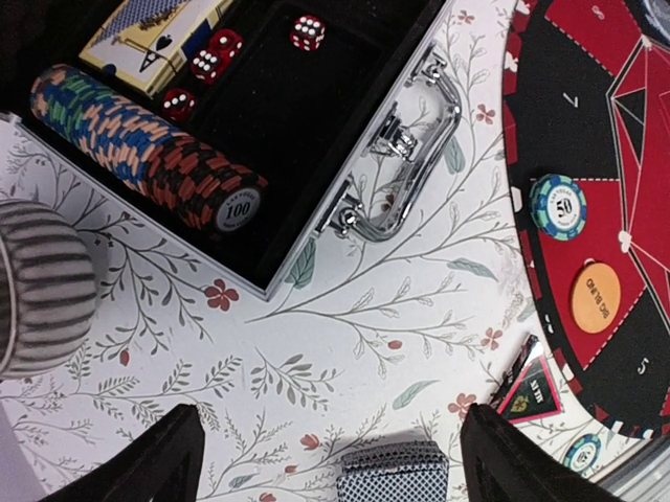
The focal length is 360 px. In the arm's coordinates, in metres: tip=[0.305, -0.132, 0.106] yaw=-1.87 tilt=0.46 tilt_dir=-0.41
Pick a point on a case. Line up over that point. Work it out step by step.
Case: pixel (291, 114)
Spot straight below the gripper: (324, 340)
Error right in the image ≈ -0.018 m
Error up in the image ≈ 0.126 m
Image right, in the arm's axes = (cos(yaw), sin(yaw)) = (cos(-1.87), sin(-1.87)) = (-0.295, -0.956)
Image up, in the arm's axes = (-sin(yaw), cos(yaw)) = (0.956, -0.295)
Move = error right × image right + error up × image up = -0.018 × (-0.295, -0.956) + 0.126 × (0.956, -0.295) = (0.126, -0.020) m
Target = tip + move = (0.305, -0.132) + (0.126, -0.020) = (0.431, -0.152) m
Distance to move = √(0.126² + (-0.020)²) = 0.128 m
Lined up before moving (within 0.02 m)? 0.128 ≥ 0.02, so no
